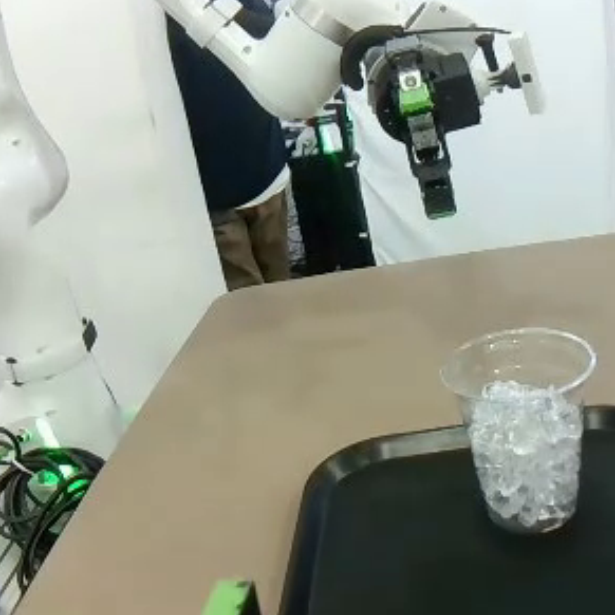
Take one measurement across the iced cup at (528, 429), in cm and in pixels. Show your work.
Actual size ≈ 7.0 cm
Edge pixels: (465, 421), (583, 436)
Size in pixels = sqrt((583 - 465)^2 + (436 - 421)^2) = 119 px
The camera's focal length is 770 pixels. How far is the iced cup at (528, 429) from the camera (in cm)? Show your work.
Distance = focal length * actual size / size in pixels = 770 * 7.0 / 119 = 45.3 cm
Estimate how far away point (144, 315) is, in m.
1.989
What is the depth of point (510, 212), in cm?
245.6
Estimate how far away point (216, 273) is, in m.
2.085
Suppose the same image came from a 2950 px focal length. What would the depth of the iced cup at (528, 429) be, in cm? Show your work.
Distance = focal length * actual size / size in pixels = 2950 * 7.0 / 119 = 173.5 cm
